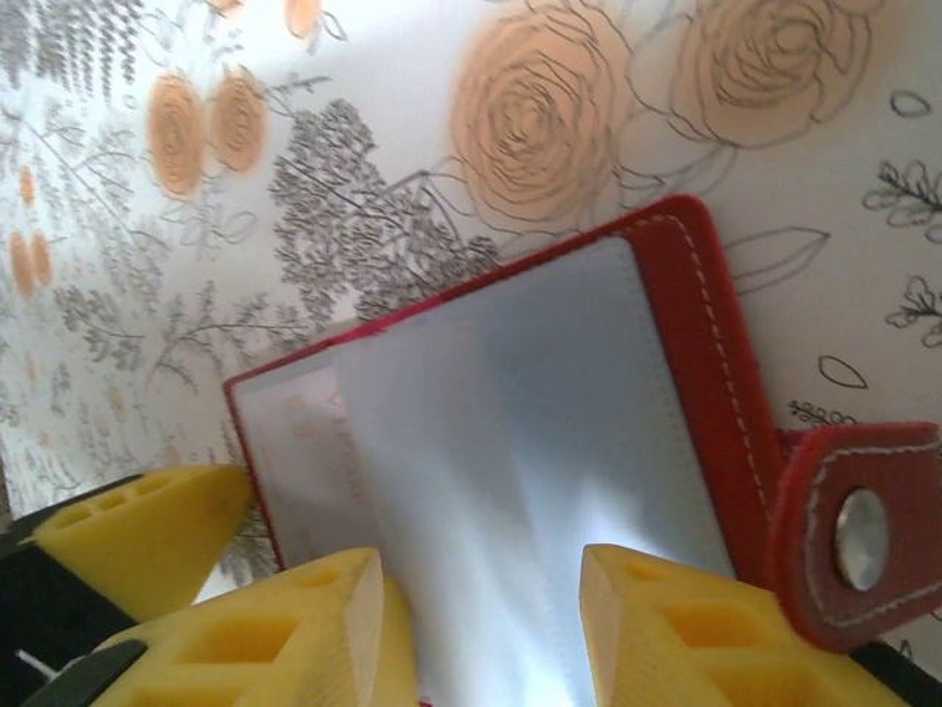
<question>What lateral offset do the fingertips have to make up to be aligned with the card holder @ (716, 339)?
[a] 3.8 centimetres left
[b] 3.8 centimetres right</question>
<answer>[b] 3.8 centimetres right</answer>
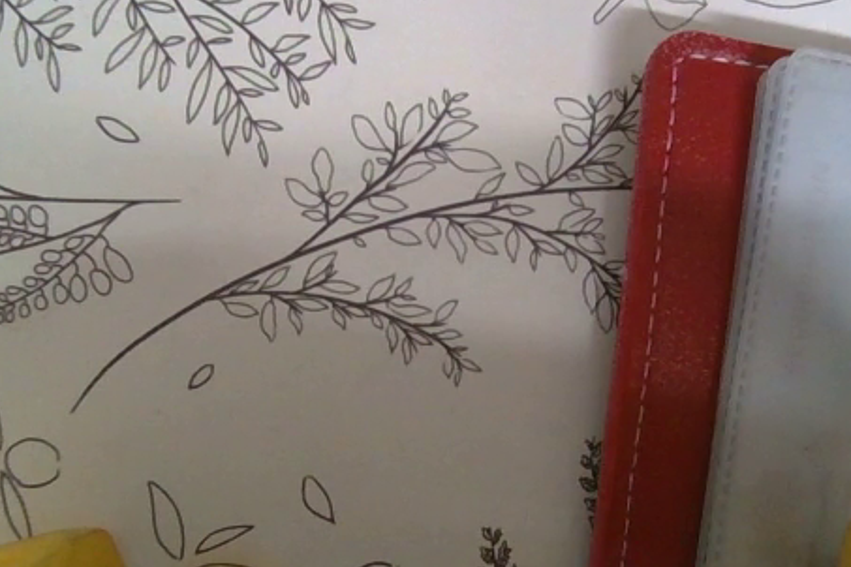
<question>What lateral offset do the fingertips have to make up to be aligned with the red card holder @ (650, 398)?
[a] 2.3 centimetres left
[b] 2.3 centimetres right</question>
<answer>[b] 2.3 centimetres right</answer>
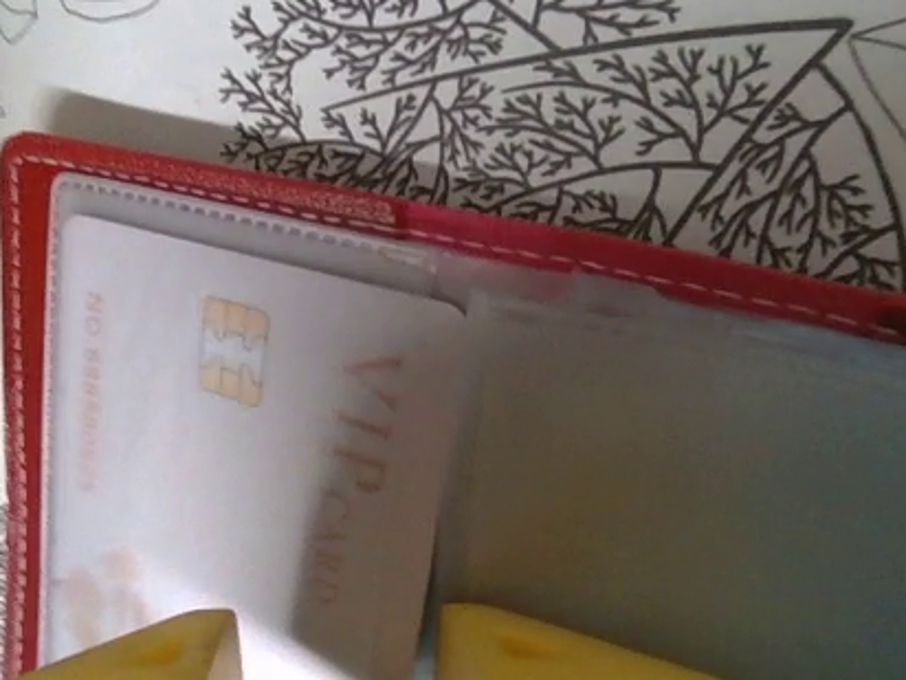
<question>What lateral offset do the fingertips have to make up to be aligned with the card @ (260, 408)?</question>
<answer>0.9 centimetres left</answer>
